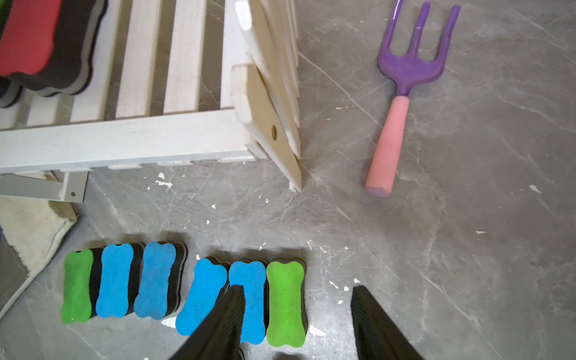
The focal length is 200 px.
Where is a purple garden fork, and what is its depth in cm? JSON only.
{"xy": [411, 71], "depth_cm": 22.9}
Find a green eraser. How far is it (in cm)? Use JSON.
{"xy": [286, 328], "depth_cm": 18.9}
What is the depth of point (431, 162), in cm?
21.8
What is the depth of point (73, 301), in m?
0.221
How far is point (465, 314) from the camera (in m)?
0.191
